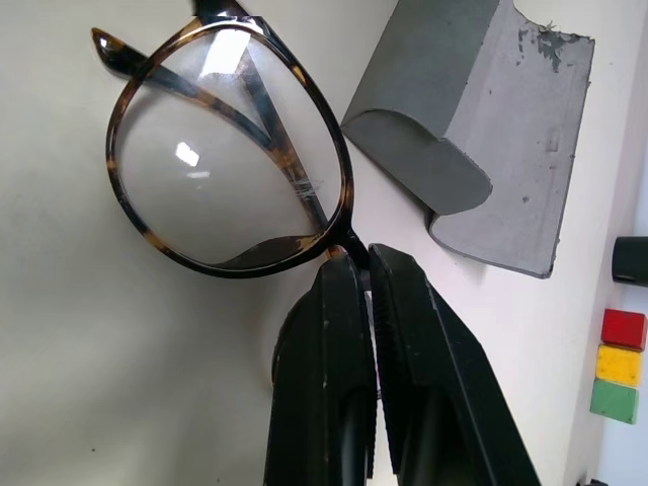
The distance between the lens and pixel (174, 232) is 8.9 cm.
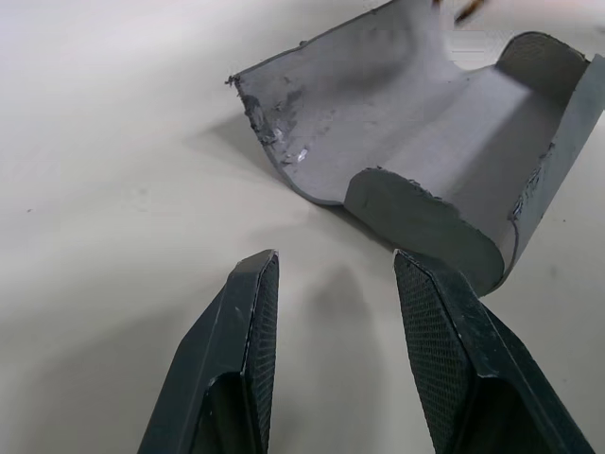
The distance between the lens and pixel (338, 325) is 10.7 cm.
